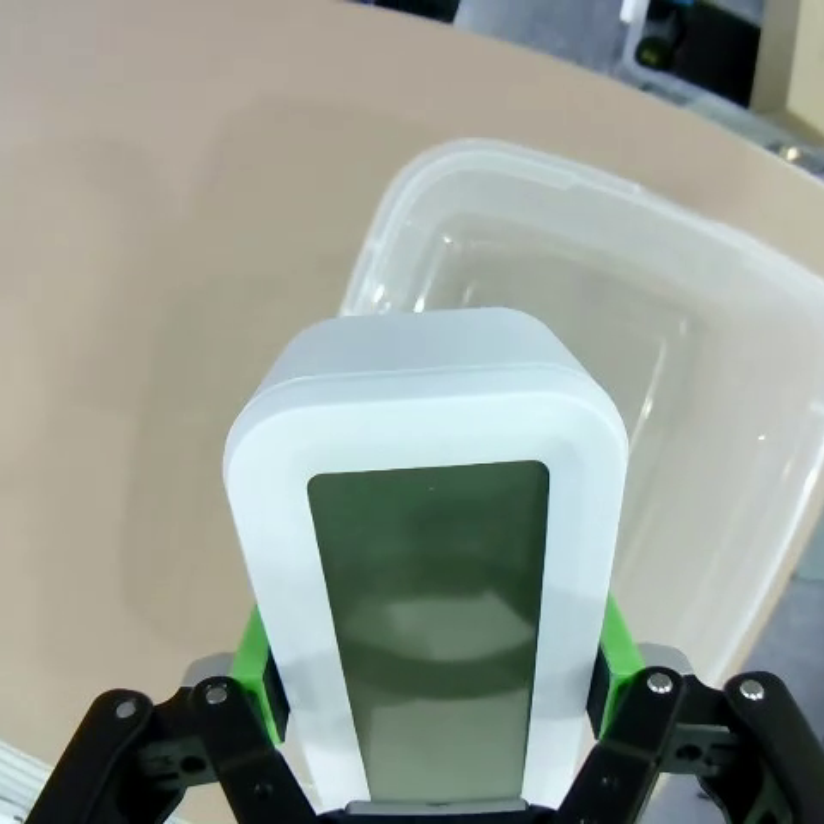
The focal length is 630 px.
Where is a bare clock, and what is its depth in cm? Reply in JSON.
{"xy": [436, 569], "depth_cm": 10.1}
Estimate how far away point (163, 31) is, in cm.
28.1
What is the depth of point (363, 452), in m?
0.091
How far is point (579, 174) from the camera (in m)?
0.207
